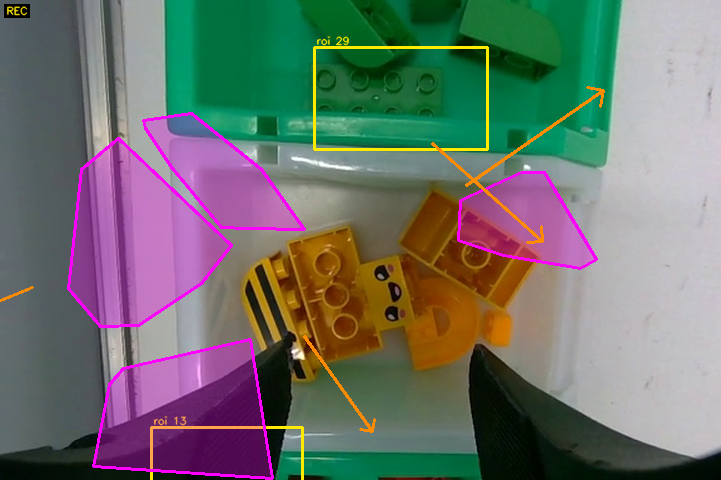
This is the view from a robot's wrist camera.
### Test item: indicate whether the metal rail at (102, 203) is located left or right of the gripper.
Left.

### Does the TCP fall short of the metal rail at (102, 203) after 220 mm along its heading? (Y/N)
N.

